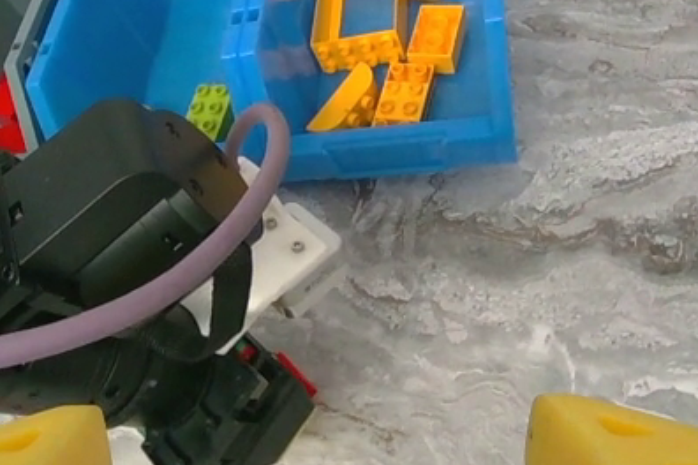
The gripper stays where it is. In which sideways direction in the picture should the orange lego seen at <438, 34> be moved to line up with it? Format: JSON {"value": "left"}
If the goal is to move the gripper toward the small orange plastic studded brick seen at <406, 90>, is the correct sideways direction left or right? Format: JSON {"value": "right"}
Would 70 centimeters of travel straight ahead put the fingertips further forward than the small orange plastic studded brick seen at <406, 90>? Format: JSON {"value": true}
